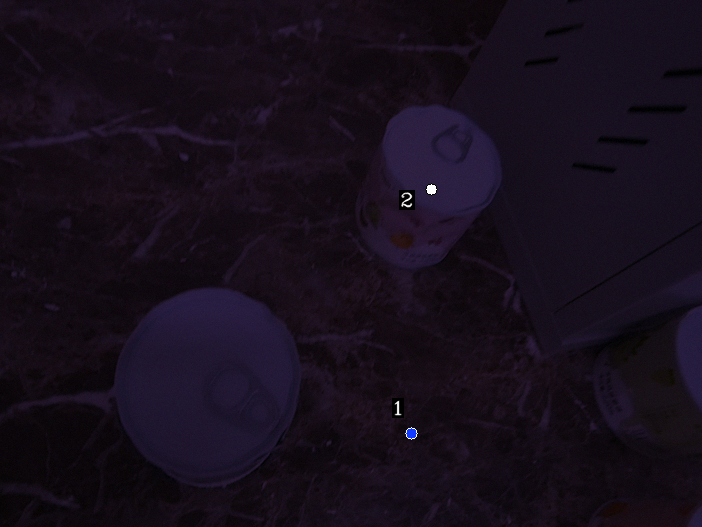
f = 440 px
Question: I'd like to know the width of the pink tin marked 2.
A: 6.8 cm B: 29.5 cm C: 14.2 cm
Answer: A: 6.8 cm

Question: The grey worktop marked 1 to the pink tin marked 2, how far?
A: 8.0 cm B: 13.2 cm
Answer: B: 13.2 cm

